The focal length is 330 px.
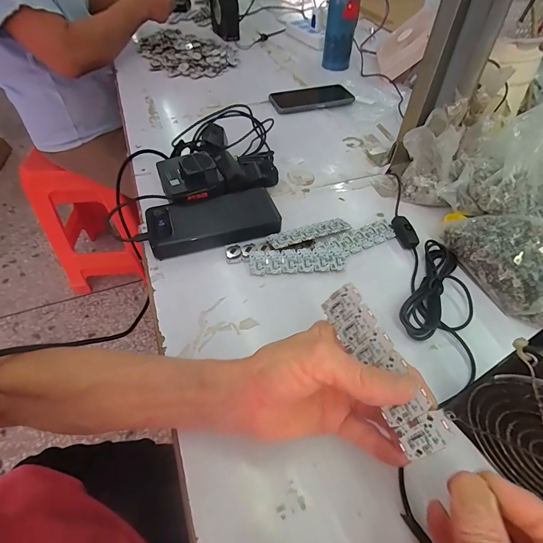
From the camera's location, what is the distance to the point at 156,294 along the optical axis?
1.158ft

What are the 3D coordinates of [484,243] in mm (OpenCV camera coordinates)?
(228, -30, 355)

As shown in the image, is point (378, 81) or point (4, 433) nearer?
point (378, 81)

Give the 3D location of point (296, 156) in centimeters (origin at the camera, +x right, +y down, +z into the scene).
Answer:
(4.1, -18.8, 54.2)

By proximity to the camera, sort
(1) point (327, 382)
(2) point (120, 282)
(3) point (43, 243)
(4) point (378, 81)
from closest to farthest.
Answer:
(1) point (327, 382), (4) point (378, 81), (2) point (120, 282), (3) point (43, 243)

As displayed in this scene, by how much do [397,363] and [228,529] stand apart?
0.16m

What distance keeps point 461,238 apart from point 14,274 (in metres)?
1.71

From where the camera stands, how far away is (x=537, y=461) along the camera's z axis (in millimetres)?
213

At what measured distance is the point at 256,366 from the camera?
205 millimetres

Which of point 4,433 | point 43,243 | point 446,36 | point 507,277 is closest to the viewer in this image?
point 507,277

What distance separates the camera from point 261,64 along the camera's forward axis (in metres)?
0.81

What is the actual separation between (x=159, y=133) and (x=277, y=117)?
21.8 centimetres

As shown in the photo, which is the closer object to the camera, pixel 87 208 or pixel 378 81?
pixel 378 81

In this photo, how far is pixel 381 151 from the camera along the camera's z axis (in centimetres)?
56.2

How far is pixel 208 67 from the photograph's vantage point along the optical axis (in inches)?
30.07

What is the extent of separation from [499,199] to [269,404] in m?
0.36

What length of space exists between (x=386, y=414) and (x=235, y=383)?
9.2 cm

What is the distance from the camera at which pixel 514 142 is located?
0.40 meters

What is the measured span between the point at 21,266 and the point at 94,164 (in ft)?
2.75

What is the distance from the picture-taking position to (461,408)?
267 millimetres

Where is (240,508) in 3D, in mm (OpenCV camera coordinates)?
(-22, 167, 232)

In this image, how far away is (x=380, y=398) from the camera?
0.18 meters

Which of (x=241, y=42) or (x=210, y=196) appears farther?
(x=241, y=42)
